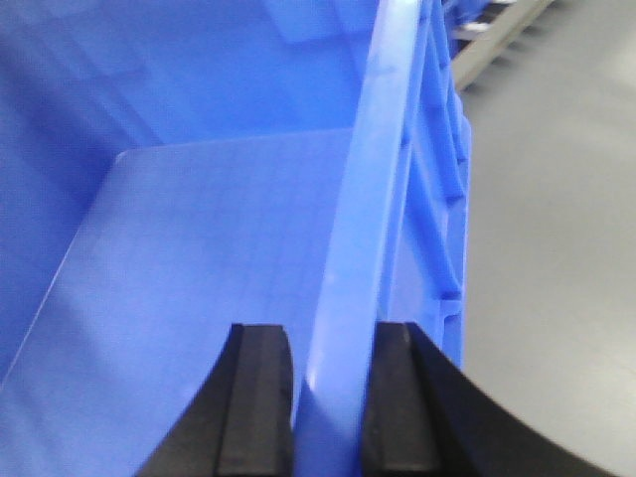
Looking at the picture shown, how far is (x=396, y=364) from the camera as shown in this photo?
0.334 ft

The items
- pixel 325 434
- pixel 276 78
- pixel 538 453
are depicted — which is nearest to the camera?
pixel 538 453

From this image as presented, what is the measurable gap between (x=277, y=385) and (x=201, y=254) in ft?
0.895

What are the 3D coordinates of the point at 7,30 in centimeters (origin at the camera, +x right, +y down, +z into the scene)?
(-20.7, -12.8, 33.0)

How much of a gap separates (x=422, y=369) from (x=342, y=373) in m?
0.018

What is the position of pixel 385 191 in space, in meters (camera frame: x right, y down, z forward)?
(0.017, -0.008, 0.130)

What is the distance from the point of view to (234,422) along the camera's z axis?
7.9cm

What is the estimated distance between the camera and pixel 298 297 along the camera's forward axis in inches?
11.97

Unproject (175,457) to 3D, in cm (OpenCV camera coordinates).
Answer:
(-2.0, 3.3, 7.0)

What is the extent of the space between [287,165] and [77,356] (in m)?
0.197

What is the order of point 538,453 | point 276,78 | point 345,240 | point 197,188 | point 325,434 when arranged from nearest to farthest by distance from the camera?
point 538,453 < point 325,434 < point 345,240 < point 276,78 < point 197,188

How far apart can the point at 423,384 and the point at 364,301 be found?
0.024 metres

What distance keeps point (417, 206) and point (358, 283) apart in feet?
0.289

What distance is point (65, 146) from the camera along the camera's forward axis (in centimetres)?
39.5

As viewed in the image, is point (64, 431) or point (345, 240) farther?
point (64, 431)

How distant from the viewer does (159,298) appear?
1.104 feet

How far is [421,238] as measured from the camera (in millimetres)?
225

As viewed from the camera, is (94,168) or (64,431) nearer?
(64,431)

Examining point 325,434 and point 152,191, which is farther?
point 152,191

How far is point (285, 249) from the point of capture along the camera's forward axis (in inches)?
12.95

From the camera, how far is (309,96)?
32.1cm

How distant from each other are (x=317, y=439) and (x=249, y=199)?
0.919ft

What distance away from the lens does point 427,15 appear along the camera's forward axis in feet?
0.646
